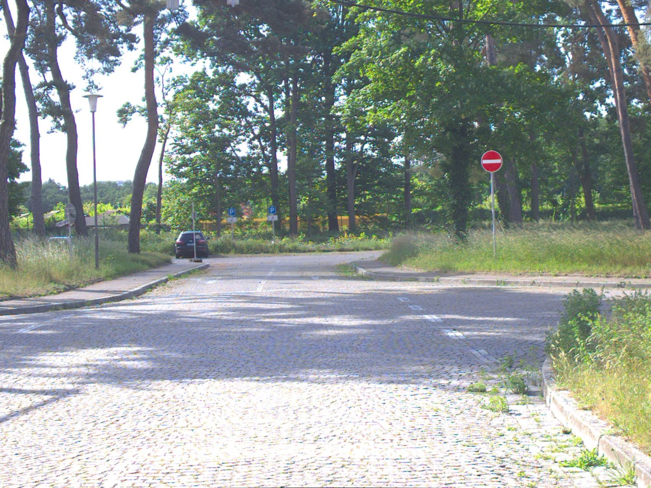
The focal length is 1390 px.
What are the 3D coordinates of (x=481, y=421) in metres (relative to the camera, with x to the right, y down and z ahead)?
(1.21, 1.37, 10.85)

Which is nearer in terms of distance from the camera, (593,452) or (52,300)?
(593,452)

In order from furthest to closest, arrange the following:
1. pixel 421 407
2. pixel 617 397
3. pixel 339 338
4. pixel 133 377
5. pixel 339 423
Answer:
pixel 339 338 → pixel 133 377 → pixel 421 407 → pixel 339 423 → pixel 617 397

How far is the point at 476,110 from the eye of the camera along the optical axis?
39.4 m

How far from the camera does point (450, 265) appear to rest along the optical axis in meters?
40.7

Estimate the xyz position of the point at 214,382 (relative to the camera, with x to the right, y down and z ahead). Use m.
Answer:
(-1.08, 1.33, 13.55)

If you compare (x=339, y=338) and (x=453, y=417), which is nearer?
(x=453, y=417)

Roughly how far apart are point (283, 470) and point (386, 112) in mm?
36261

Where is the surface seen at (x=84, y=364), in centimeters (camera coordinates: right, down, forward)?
(-273, 136, 1580)

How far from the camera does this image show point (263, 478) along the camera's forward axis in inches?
328

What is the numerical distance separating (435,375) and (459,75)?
2878 cm

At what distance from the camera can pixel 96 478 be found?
28.0ft

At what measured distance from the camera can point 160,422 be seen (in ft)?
35.1

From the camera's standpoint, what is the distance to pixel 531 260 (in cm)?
3699

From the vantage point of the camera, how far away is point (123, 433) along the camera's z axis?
10.3 m

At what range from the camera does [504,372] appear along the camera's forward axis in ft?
45.9

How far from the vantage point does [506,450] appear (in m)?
9.45

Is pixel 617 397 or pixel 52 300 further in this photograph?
pixel 52 300

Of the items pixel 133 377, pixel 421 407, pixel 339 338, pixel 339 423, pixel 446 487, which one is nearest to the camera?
pixel 446 487

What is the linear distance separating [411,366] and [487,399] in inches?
100

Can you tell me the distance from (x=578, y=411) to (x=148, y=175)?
49.9m

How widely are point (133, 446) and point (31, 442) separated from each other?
87 cm

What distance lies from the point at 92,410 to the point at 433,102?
34.9 meters
